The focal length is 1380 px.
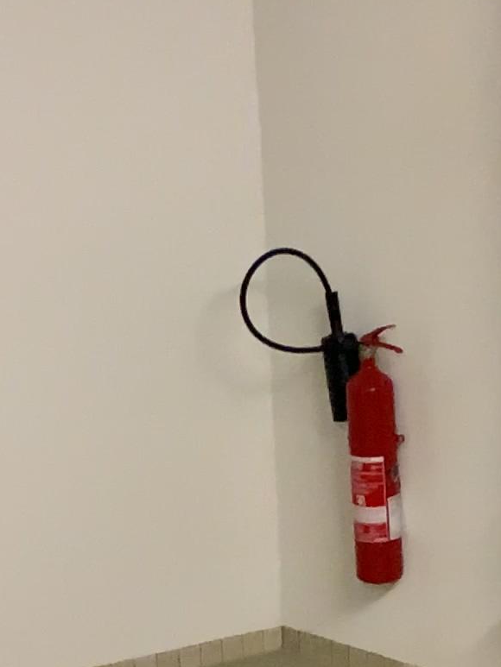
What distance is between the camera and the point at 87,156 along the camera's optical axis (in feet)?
13.0

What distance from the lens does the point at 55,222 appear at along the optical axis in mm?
3928

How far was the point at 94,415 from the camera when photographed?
13.2 ft

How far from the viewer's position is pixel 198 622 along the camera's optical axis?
4.25 metres

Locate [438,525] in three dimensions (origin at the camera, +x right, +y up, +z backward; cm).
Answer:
(52, -54, -380)

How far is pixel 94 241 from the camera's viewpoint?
399 cm

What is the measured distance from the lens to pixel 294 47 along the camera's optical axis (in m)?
4.04

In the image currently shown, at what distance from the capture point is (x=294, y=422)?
4.24 m

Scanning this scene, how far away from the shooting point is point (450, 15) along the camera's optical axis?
142 inches

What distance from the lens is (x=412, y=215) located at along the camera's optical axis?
3.78 meters
